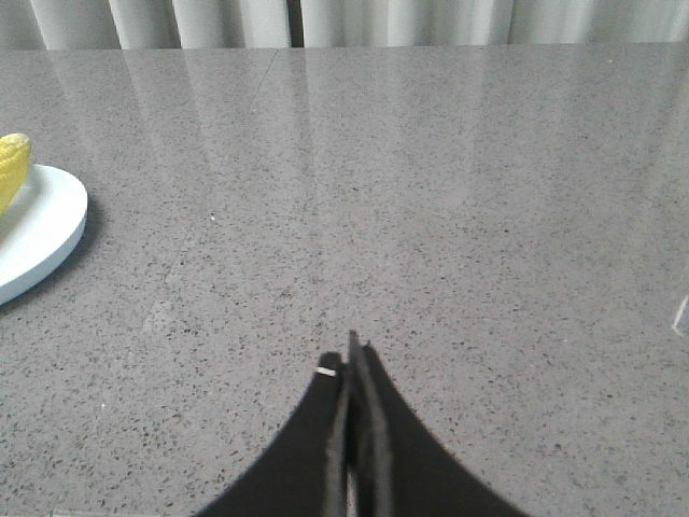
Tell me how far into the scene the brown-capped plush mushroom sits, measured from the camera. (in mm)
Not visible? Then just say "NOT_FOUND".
NOT_FOUND
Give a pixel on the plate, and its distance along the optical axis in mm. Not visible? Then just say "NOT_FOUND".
44,220, 409mm
